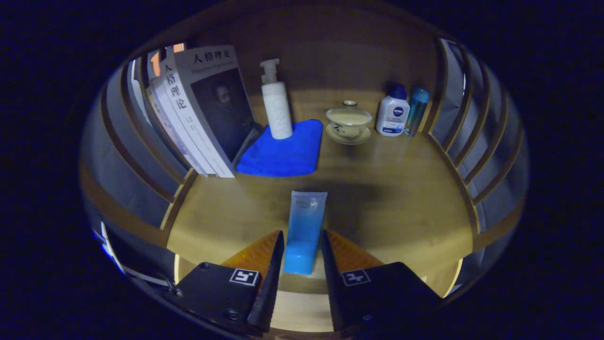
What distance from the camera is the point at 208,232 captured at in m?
0.168

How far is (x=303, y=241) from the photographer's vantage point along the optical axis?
137 millimetres

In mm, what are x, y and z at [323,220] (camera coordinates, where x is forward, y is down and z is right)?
(174, 67, 21)

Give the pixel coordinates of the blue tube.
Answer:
(305, 227)

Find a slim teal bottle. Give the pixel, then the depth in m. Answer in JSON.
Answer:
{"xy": [415, 111], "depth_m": 0.225}

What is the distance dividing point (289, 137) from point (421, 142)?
281 mm

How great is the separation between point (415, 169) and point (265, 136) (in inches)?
11.18

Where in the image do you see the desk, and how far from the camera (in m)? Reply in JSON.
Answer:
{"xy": [401, 189], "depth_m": 0.190}

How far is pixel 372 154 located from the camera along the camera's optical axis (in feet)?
0.795

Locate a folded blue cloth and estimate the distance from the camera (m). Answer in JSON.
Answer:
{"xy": [283, 153], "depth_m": 0.243}

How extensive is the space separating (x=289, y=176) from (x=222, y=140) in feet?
0.421

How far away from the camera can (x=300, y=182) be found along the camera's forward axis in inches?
8.52

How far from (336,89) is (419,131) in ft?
0.761

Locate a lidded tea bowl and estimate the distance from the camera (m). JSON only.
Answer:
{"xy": [349, 124], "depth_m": 0.234}

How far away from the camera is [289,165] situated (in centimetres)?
23.0

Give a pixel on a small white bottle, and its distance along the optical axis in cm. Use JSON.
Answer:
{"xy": [392, 115], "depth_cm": 23.4}

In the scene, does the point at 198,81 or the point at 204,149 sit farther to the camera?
the point at 204,149

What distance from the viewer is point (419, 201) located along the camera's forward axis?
17.0 cm

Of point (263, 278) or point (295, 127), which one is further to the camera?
point (295, 127)

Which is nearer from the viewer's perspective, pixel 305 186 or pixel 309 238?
pixel 309 238

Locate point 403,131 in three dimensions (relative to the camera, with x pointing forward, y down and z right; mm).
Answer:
(276, -102, 216)

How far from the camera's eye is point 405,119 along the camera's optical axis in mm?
236

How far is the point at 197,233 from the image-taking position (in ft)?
0.541
